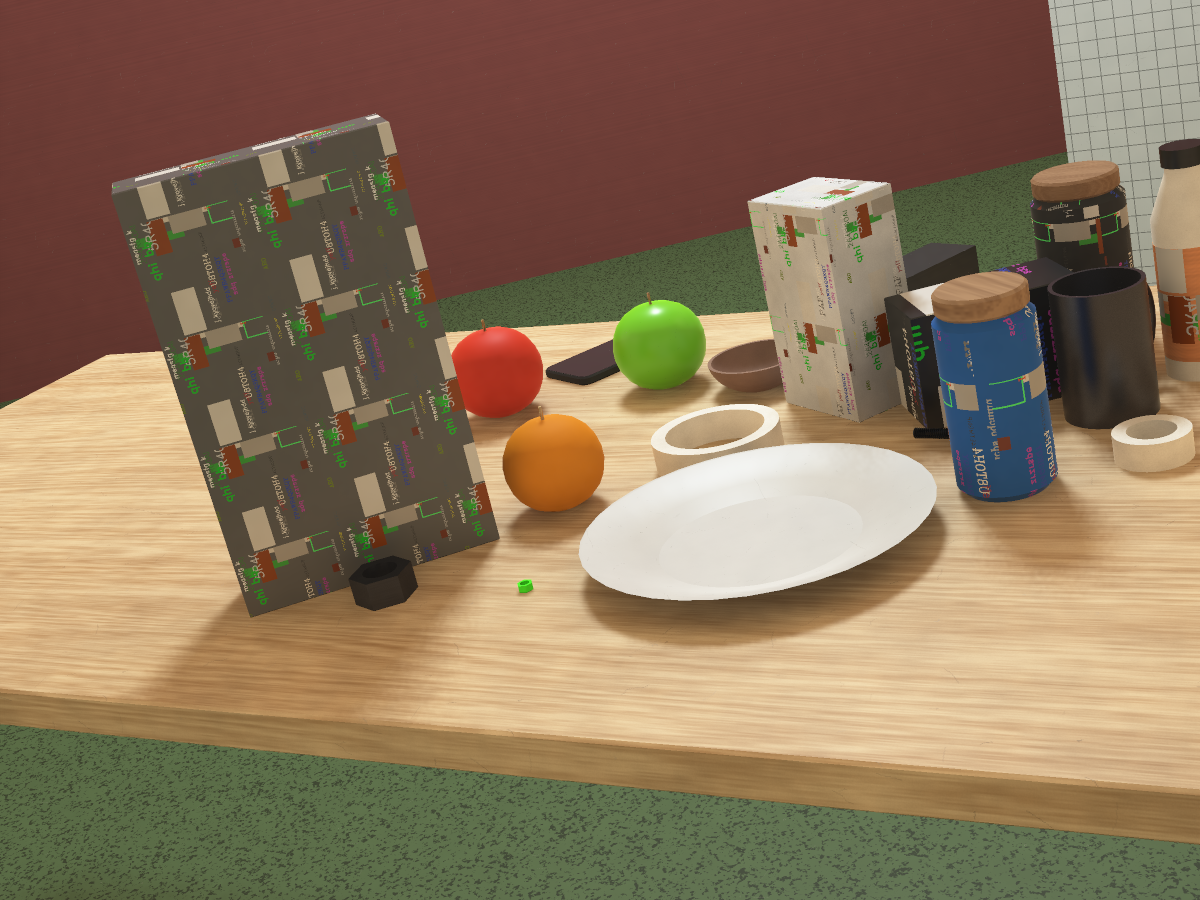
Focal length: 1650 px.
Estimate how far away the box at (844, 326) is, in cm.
126.4
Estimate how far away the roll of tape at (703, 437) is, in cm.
124.1
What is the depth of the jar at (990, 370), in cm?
104.7
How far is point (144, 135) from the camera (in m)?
4.343
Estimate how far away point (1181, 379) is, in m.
1.182
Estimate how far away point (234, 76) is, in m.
4.309
